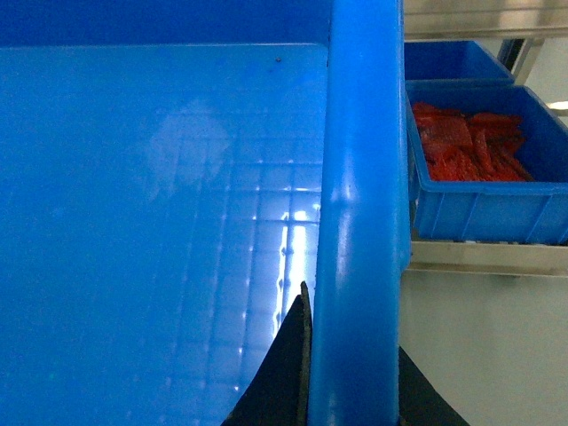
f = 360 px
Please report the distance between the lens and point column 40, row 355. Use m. 0.223 m
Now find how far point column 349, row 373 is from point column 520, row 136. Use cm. 109.3 cm
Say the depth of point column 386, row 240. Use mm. 70 mm
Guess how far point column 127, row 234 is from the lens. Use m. 0.245 m
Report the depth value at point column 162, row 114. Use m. 0.272 m
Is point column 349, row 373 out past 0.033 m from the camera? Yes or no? yes
